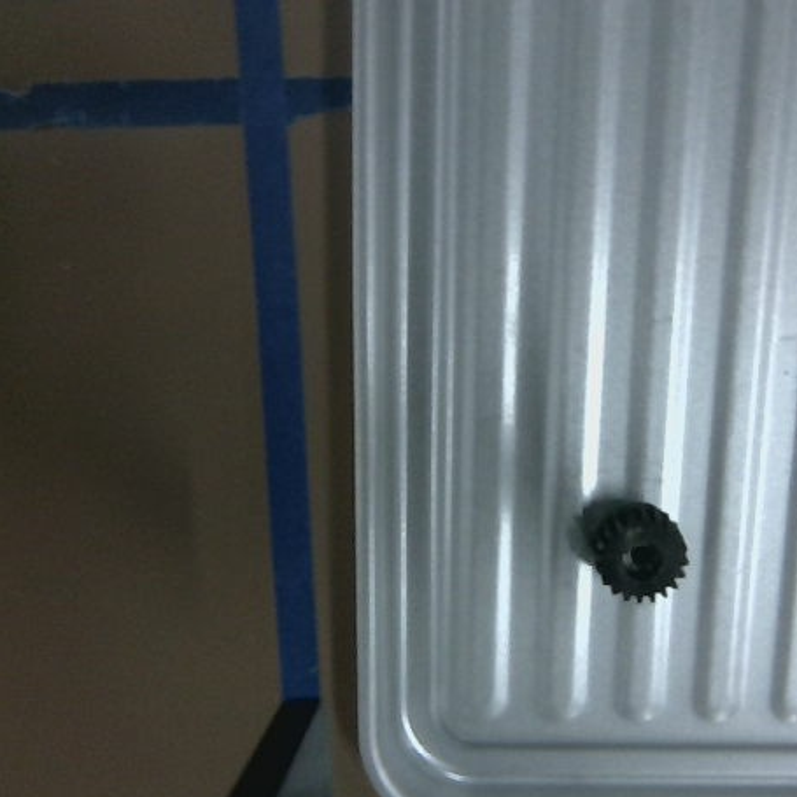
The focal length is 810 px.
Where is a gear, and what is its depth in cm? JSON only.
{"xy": [638, 547], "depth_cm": 19.4}
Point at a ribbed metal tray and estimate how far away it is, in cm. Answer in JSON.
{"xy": [708, 261], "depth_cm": 18.9}
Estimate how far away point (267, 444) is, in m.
0.198
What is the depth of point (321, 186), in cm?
18.7
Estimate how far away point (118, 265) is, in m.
0.190
